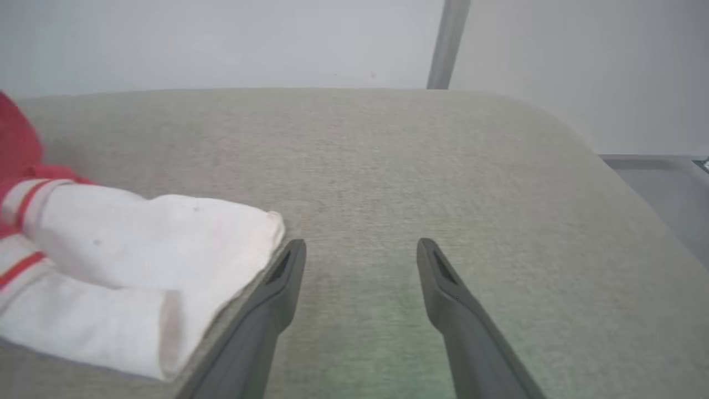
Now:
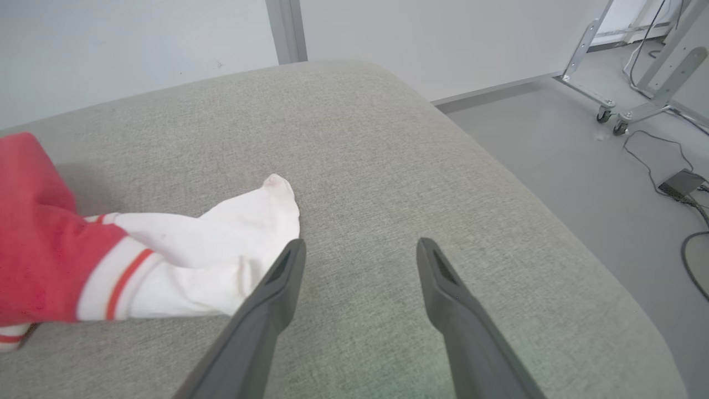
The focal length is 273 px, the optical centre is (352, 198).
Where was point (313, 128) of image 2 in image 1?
[512, 169]
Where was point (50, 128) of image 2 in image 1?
[242, 104]
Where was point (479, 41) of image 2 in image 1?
[628, 104]
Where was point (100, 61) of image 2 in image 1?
[273, 50]
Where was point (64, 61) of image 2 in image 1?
[243, 43]
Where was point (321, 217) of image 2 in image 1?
[548, 282]
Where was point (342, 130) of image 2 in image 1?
[544, 180]
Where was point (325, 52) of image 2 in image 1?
[467, 83]
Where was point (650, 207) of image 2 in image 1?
out of view
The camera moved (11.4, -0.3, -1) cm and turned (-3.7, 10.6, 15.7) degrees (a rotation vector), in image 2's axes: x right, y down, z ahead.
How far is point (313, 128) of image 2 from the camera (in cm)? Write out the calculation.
Same point in image 1: (512, 169)
Lens distortion: small
Corrected for the turn = (512, 169) rotated by (3.7, -10.6, -15.7) degrees = (438, 121)
Parallax in x = 438 - 313 = 125 px
Pixels from centre = 438 - 352 = 86 px
Depth = (focal length * move right - pixels from centre * move ahead) / parallax = (273 * 11.4 - 86 * (-1)) / 125 = (3112.2 - (-86)) / 125 = 3198.2 / 125 = 25.6 cm
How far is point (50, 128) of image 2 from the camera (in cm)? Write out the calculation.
Same point in image 1: (242, 104)
Lens distortion: too large to triangulate
Depth ~ 25.5 cm
